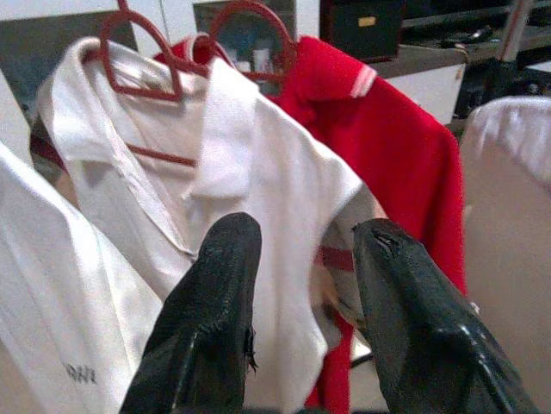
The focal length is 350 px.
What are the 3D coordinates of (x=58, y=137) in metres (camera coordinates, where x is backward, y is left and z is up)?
(-0.250, 0.157, 0.052)

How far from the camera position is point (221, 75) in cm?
23.8

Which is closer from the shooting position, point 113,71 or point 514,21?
point 113,71

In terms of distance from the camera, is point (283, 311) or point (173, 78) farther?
point (283, 311)

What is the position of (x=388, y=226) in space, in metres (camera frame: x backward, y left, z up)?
(-0.086, -0.027, -0.004)

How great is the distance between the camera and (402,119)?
275 millimetres

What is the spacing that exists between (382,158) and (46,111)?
26.3 cm

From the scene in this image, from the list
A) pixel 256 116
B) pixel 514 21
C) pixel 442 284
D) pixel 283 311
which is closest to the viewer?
pixel 442 284

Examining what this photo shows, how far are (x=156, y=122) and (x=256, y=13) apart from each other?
4.73 inches

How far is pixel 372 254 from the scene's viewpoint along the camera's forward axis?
81 millimetres

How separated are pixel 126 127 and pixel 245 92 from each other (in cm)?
11.5

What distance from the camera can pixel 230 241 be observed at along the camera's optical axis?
0.079 m

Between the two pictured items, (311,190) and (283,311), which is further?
(283,311)

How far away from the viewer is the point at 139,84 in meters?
0.277

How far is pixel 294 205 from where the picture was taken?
28.2cm

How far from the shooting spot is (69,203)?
0.221 m

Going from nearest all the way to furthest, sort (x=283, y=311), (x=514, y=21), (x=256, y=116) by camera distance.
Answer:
1. (x=256, y=116)
2. (x=283, y=311)
3. (x=514, y=21)

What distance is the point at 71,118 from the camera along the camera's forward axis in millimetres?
260

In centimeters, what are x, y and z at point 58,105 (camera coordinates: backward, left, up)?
(-25.7, 16.1, 7.7)

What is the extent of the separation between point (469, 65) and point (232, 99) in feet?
3.740

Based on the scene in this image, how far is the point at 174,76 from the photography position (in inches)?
10.43

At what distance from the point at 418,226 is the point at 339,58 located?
0.507ft
